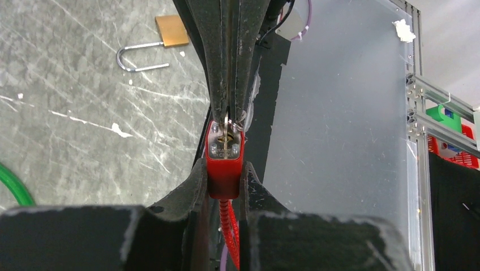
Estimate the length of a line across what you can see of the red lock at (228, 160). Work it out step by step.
Physical size ≈ 1.7 cm
Edge pixels: (206, 159), (242, 161)
Size in the image = √((242 − 206)² + (161 − 159)²) = 36 px
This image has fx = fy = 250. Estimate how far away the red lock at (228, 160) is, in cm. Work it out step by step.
Depth = focal length × physical size ÷ size in the image = 250 × 1.7 ÷ 36 = 11.8 cm
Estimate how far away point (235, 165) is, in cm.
11.5
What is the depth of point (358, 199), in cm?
51.3
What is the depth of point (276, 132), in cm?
47.2
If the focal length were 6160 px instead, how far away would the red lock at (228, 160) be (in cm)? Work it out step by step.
Depth = focal length × physical size ÷ size in the image = 6160 × 1.7 ÷ 36 = 290.9 cm
